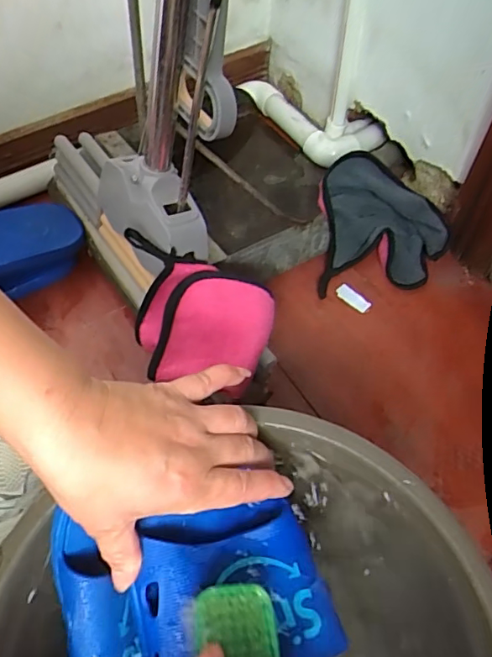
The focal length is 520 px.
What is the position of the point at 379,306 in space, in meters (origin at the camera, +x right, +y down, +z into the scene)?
(0.154, -0.026, 0.604)

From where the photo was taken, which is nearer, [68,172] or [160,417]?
[160,417]

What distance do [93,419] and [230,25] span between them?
0.68m

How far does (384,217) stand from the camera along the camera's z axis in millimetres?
637

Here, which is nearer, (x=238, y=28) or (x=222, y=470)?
(x=222, y=470)

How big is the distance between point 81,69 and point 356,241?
1.309ft

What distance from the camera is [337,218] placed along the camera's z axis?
600 mm

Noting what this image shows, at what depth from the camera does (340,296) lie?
611 millimetres

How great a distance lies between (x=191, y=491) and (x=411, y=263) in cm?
46.4

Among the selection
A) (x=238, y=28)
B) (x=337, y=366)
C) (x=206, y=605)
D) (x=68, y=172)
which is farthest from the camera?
(x=238, y=28)

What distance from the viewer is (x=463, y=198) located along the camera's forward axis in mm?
598

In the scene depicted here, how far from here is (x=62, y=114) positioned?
2.183 ft

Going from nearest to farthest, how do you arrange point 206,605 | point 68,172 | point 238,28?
point 206,605 < point 68,172 < point 238,28

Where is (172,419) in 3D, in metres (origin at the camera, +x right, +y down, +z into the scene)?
(-0.038, 0.048, 0.273)

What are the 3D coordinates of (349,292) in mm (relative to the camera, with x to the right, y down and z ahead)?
(122, -42, 611)

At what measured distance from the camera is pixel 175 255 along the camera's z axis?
47.5 cm

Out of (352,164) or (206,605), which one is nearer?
(206,605)

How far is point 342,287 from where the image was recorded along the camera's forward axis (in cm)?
61.3

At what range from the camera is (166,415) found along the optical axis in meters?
0.27

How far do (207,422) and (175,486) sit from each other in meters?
0.04

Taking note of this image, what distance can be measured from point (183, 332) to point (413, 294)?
296mm

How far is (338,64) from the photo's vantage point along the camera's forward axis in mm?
709

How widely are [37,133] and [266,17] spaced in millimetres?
360
